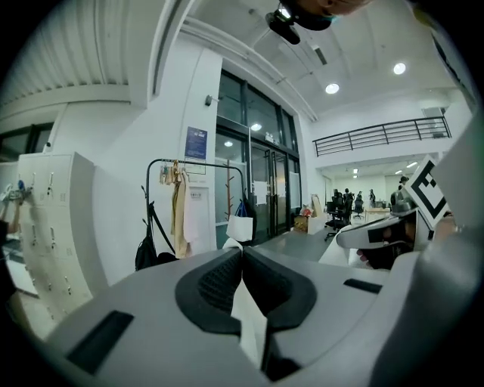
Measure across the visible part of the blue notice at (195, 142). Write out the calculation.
True size ≈ 29.0 cm
Edge pixels: (186, 142), (207, 144)
Size in the image = √((207 − 186)² + (144 − 142)²) = 21 px
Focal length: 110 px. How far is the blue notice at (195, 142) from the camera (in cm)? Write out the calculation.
Depth = focal length × true size / size in the image = 110 × 29.0 / 21 = 151.9 cm
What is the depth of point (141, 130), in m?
1.062
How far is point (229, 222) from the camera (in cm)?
145.3
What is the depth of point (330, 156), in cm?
422.7
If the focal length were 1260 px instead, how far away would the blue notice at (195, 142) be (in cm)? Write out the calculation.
Depth = focal length × true size / size in the image = 1260 × 29.0 / 21 = 1740.0 cm
